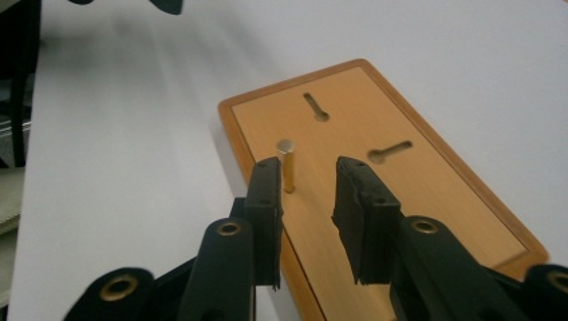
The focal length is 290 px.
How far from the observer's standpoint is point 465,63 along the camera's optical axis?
25.1cm

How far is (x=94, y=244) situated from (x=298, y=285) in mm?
123

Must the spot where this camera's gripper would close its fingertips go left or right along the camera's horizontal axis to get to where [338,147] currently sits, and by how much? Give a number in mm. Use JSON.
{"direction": "right", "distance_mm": 25}

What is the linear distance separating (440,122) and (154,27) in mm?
281

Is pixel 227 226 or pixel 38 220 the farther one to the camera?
pixel 38 220

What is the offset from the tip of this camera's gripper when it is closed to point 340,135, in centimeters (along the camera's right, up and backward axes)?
(2.7, 2.2, -7.2)

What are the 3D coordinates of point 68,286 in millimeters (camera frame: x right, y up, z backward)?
(-117, -69, -158)

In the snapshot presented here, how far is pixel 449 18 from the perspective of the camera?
11.44 inches

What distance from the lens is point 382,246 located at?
0.076 m

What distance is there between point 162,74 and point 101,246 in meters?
0.152

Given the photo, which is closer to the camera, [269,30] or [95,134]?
[95,134]

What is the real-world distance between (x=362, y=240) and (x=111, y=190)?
0.578 feet

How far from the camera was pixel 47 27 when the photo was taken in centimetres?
29.7

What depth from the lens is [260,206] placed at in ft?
0.242

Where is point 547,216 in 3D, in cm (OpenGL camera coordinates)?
(15.7, -3.3, -17.2)

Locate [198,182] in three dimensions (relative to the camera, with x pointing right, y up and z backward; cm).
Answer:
(-5.6, -1.5, -19.3)

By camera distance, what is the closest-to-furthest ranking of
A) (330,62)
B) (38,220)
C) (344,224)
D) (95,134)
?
1. (344,224)
2. (38,220)
3. (95,134)
4. (330,62)

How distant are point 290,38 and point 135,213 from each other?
0.205 metres

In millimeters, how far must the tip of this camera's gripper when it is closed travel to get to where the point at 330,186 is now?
55

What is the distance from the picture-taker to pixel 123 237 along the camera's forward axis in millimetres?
173

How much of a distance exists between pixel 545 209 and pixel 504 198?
2.3cm

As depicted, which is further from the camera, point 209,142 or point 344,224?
point 209,142

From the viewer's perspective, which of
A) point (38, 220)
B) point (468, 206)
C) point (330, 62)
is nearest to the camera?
point (468, 206)

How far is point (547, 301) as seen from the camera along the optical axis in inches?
2.10

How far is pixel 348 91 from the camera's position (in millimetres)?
206

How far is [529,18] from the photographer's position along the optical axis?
287mm

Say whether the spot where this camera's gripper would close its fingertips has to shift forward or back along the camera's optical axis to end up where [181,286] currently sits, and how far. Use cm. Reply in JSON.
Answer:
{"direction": "back", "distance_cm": 4.8}
